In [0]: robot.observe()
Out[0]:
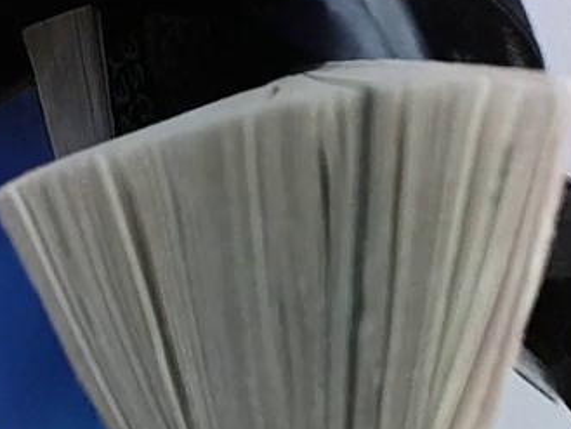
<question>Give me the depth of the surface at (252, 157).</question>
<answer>I'd estimate 5.1 cm.</answer>
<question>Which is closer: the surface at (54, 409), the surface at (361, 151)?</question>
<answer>Pretty sure it's the surface at (361, 151).</answer>
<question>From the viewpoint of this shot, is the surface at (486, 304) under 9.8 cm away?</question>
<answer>yes</answer>
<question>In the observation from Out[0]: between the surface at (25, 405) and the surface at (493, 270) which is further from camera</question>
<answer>The surface at (25, 405).</answer>
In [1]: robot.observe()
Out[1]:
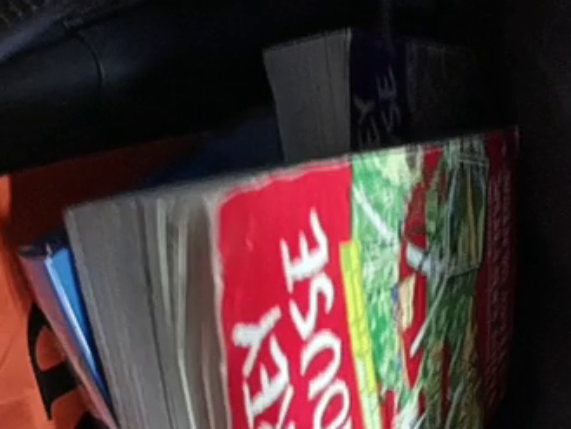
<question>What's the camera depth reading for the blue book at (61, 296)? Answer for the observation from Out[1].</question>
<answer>Estimated at 10.0 cm.</answer>
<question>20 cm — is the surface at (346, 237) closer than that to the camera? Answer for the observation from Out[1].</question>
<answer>yes</answer>
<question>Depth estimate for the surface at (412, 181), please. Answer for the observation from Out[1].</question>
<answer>Its depth is about 11.7 cm.</answer>
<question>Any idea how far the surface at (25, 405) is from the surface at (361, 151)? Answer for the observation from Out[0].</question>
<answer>About 16.8 cm, straight-line.</answer>
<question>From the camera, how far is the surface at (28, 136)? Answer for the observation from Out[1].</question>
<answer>Roughly 14.8 cm.</answer>
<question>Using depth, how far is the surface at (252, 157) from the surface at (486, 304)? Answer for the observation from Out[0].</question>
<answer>About 2.4 cm.</answer>
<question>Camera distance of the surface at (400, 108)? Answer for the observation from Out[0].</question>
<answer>Somewhere near 4.8 cm.</answer>
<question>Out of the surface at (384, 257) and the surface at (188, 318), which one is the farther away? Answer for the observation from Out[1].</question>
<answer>The surface at (384, 257) is further.</answer>
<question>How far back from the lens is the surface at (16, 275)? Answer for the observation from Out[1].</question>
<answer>About 10.9 cm.</answer>
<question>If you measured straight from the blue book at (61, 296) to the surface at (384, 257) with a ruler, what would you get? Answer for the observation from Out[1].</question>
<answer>I get 6.0 cm.</answer>
